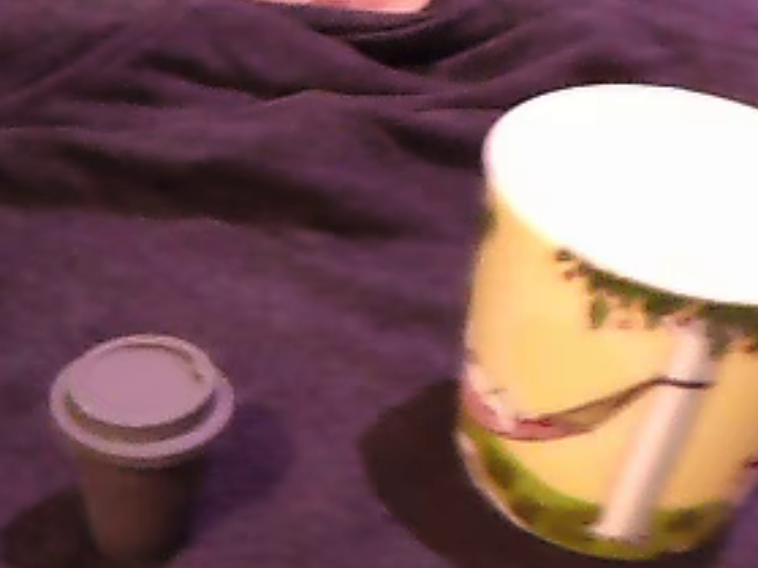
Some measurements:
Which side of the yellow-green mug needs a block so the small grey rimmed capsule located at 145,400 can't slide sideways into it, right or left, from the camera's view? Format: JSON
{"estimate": "left"}

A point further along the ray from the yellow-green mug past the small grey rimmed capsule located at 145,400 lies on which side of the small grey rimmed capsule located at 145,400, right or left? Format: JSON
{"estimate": "left"}

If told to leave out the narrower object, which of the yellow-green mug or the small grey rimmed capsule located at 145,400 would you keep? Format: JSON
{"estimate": "the yellow-green mug"}

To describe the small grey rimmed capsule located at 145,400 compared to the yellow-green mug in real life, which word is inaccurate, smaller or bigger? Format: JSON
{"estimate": "bigger"}

